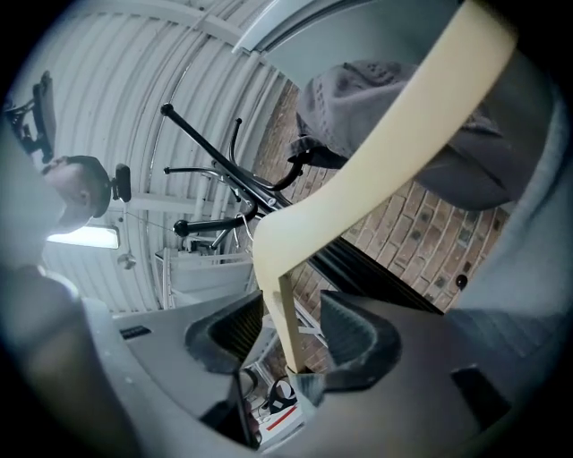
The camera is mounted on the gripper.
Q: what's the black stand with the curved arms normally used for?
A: hanging coats and hats
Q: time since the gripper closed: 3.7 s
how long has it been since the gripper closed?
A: it's been 3.7 seconds since the gripper closed.
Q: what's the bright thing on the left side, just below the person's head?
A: it's a lit ceiling light.
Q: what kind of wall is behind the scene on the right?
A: a brick wall
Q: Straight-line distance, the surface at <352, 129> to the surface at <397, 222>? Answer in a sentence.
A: They're about 53.9cm apart.
